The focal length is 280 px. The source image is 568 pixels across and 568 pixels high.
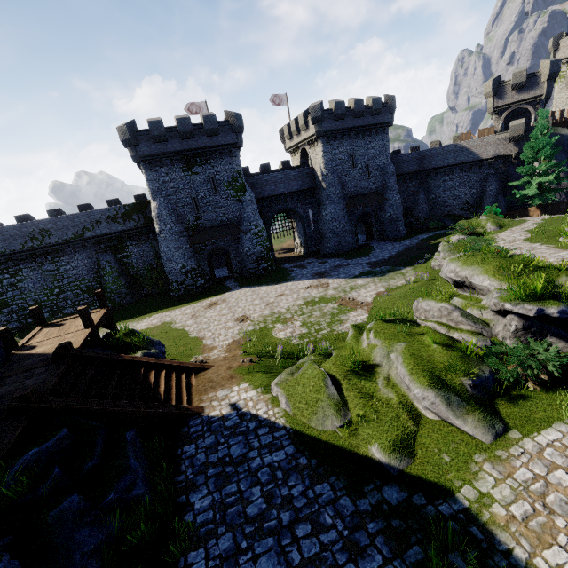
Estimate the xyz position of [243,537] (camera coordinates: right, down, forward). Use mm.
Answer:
(-804, 5046, 5656)

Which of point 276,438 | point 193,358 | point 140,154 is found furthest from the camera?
point 140,154

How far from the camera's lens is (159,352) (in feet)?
41.0

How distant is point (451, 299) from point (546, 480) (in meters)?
9.97

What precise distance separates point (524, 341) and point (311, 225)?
3117 centimetres

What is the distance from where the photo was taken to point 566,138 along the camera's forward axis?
33.3m

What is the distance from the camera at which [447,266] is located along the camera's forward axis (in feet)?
49.6

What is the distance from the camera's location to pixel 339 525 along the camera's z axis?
556cm

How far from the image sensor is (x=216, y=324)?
20906 mm

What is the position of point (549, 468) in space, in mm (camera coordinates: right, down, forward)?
(5312, 3680, 5676)

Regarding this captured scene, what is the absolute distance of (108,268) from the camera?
30516 mm

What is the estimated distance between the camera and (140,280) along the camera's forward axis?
3275 centimetres

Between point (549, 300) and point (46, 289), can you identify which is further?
point (46, 289)

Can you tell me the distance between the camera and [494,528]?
5.03 metres

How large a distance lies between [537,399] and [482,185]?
128ft

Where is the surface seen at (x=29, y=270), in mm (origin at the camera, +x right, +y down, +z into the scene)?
(-26006, -1407, 29047)

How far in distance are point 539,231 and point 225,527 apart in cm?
2649

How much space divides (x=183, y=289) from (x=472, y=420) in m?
28.6

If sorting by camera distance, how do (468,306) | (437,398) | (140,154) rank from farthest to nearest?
(140,154) > (468,306) > (437,398)

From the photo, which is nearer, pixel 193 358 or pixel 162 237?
pixel 193 358

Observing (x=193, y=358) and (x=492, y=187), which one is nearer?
(x=193, y=358)

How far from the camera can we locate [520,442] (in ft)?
20.5

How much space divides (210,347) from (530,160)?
36.5 m
